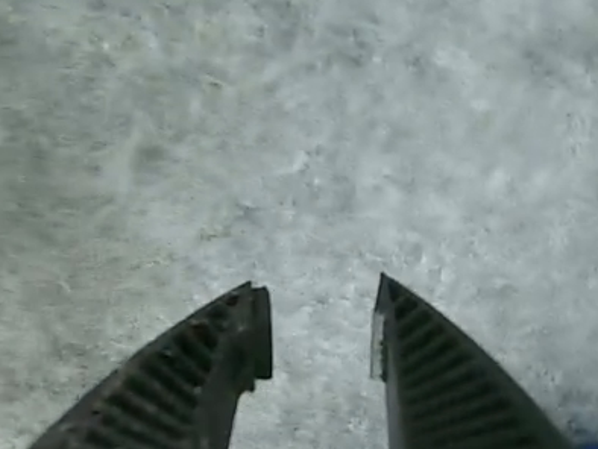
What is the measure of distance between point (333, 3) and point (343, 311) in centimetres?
10.0

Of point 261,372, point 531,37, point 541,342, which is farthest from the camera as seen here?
point 541,342

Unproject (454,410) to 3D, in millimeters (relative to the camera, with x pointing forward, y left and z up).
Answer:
(97, -22, -26)

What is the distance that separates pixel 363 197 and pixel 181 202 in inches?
2.29

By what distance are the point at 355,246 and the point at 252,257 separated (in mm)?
34

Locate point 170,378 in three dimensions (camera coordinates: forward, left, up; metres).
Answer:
(0.106, 0.020, -0.023)

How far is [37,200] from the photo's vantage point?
22.1cm

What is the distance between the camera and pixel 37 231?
22.4cm

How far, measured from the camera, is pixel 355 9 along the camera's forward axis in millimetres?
200

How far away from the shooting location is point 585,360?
0.239 m

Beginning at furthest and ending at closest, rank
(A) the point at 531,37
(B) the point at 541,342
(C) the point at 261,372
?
(B) the point at 541,342 → (A) the point at 531,37 → (C) the point at 261,372

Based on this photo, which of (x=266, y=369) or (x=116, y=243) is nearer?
(x=266, y=369)

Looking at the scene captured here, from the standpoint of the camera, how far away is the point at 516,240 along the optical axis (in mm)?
223

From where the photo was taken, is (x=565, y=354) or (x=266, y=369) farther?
(x=565, y=354)

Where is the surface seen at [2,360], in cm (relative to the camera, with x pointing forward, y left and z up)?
(24.0, 10.1, -4.6)

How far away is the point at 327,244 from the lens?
224 millimetres

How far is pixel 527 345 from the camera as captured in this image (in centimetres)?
23.6

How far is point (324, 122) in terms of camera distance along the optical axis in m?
0.211

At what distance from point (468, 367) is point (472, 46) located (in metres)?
0.125

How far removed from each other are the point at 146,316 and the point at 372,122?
0.100m

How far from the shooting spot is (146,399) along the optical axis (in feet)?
0.336

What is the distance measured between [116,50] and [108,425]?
0.451 feet
